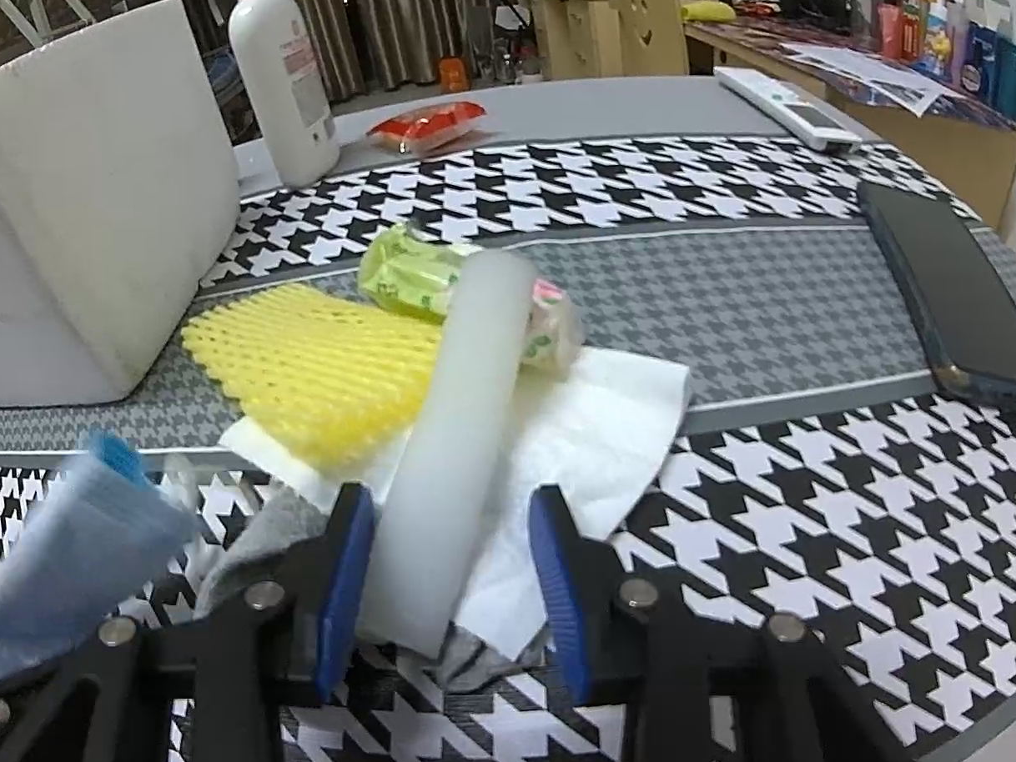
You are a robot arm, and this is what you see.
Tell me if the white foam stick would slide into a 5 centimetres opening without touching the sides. Yes.
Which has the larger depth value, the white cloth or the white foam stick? The white cloth.
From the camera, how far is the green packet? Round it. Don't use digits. Sixteen centimetres.
